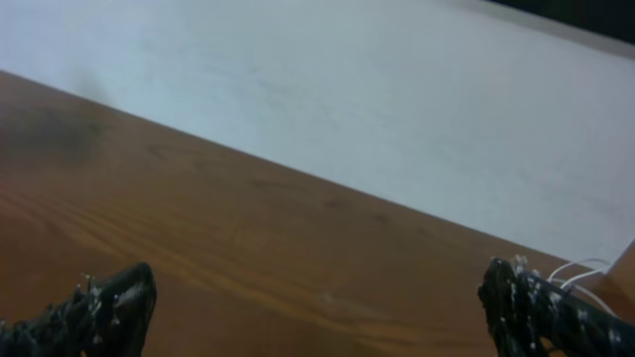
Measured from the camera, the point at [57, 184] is 16.2 in away.
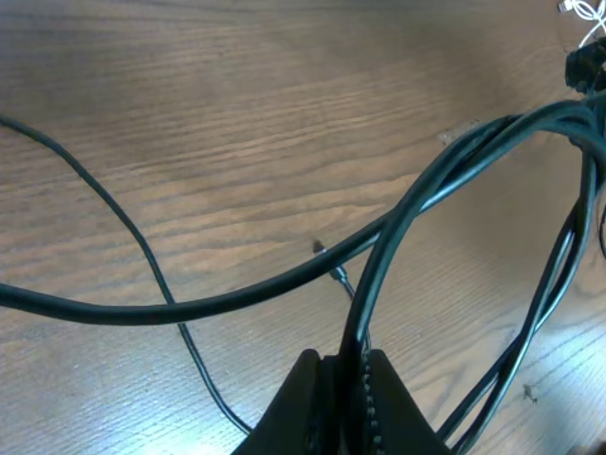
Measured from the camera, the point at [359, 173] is 15.1 in away.
